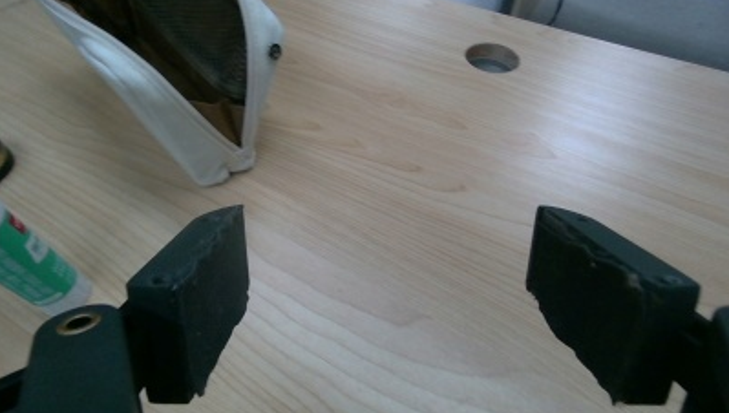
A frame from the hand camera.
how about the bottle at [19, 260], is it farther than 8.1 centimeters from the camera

yes

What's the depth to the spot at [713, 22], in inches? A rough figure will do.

52

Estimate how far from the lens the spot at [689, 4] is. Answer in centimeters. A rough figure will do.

138

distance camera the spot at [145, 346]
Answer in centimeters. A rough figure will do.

7

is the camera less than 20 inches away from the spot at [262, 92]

yes

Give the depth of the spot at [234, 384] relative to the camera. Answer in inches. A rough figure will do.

8

